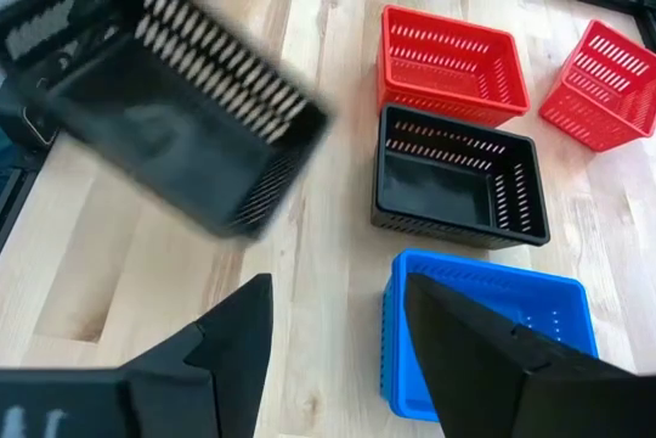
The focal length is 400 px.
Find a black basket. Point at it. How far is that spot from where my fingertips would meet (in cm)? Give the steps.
Where the fingertips would meet: pixel (342, 289), depth ≈ 10.9 cm
Black basket: pixel (457, 192), depth ≈ 40.6 cm
Forward = object depth - fingertip depth = 40.6 - 10.9 = 29.7 cm
Right of the fingertips ≈ 14.7 cm
Down from the fingertips ≈ -4.8 cm
Total distance = √(forward² + right² + down²) = √(29.7² + 14.7² + (-4.8)²) = 33.5 cm
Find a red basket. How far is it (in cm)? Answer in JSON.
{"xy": [623, 74], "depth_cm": 50.4}
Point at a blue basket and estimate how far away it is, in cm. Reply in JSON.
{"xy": [537, 298], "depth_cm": 33.1}
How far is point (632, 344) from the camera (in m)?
0.369
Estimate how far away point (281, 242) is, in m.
0.348
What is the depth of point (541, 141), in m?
0.462
